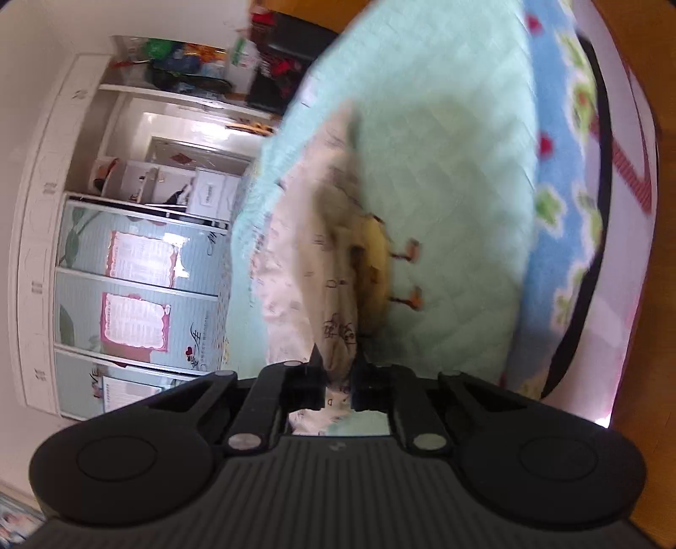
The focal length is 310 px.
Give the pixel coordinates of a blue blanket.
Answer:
(562,177)

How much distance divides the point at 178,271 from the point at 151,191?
75.4 cm

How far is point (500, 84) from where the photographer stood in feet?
0.32

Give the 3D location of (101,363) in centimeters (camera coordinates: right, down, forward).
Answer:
(-206.8, 75.7, 206.6)

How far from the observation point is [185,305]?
2332 millimetres

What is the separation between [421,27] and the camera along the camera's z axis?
0.14 m

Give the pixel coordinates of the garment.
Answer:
(295,270)

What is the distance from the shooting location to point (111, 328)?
6.837 ft

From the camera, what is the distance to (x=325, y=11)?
804mm

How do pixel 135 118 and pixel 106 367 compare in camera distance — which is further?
pixel 135 118

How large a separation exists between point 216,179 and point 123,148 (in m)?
1.52

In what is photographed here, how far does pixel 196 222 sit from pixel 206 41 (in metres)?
1.43

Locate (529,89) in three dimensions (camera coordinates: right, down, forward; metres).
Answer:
(0.070, -0.070, 0.087)

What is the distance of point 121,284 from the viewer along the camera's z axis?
2.09m

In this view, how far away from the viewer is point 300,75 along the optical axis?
1204 mm

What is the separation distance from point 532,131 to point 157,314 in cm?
268.3

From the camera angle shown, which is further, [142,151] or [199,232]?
[142,151]

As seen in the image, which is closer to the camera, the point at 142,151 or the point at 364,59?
the point at 364,59

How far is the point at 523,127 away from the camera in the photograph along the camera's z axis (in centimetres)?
9.1

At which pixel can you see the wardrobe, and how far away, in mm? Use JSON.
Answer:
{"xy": [126, 262], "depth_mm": 2098}
